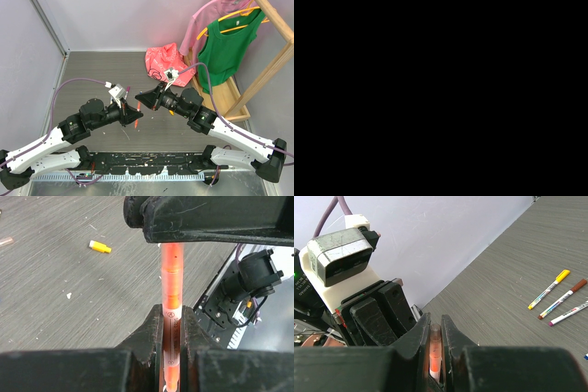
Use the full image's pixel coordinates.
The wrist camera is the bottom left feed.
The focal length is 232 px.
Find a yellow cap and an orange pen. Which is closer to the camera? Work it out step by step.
Yellow cap: pixel (100, 247), depth ≈ 44.6 cm
Orange pen: pixel (172, 342), depth ≈ 12.4 cm
Depths: 12.4 < 44.6
Answer: orange pen
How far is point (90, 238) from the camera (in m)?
0.455
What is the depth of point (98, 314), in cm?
40.6
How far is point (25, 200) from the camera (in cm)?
42.2
